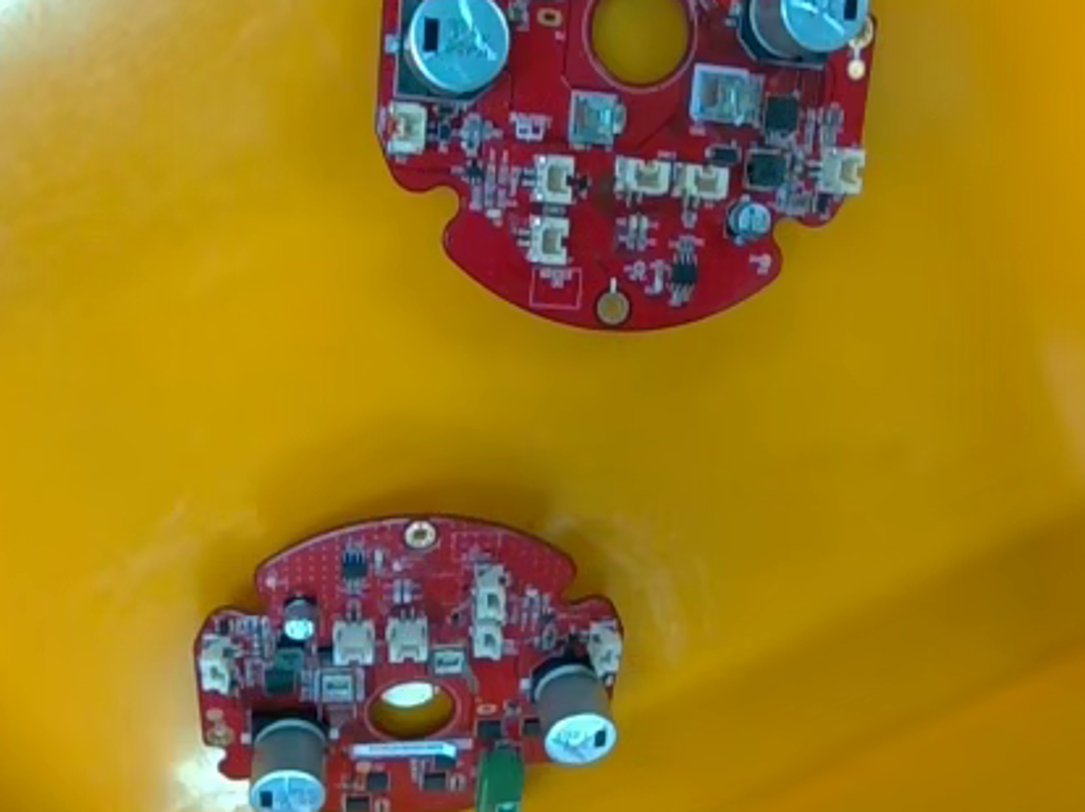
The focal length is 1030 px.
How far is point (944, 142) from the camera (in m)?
0.21
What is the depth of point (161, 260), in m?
0.19
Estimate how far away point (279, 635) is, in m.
0.22
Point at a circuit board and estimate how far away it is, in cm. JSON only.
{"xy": [491, 64], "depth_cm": 16.4}
